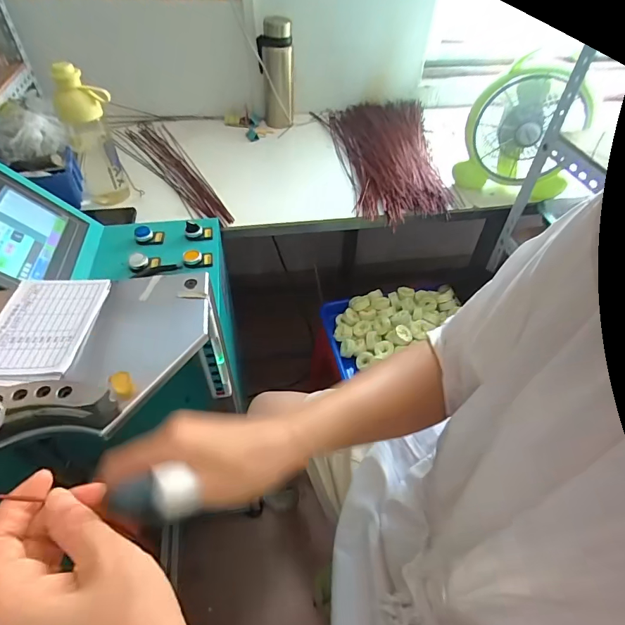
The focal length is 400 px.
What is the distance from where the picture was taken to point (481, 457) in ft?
0.91

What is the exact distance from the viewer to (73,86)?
2.159 feet

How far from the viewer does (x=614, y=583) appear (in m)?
0.18

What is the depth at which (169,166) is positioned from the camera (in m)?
0.93

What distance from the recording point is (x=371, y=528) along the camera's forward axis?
0.46 m

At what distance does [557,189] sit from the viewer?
2.706ft

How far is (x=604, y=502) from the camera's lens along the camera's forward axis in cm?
19.0

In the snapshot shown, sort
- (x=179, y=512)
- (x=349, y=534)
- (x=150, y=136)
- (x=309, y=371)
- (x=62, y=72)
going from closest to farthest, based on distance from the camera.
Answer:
(x=179, y=512), (x=349, y=534), (x=62, y=72), (x=150, y=136), (x=309, y=371)

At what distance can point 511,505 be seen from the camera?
9.56 inches

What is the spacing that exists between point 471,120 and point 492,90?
9.3 centimetres

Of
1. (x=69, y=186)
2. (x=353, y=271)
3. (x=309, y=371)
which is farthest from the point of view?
(x=353, y=271)

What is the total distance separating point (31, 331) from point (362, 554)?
1.427ft

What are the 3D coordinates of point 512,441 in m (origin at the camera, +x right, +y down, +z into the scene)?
(0.125, 0.081, 0.249)

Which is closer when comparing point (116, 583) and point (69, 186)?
point (116, 583)

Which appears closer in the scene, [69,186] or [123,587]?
[123,587]

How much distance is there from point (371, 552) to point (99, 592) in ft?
1.16

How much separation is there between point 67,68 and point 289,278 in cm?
101.8

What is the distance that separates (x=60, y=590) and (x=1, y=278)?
17.50 inches

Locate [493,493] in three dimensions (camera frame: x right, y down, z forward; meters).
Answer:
(0.118, 0.118, 0.260)

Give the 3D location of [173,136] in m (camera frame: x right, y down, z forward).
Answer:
(-0.369, -0.468, 1.058)

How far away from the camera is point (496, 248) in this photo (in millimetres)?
874

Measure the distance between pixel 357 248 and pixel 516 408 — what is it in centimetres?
126.9

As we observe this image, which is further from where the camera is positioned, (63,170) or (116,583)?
(63,170)
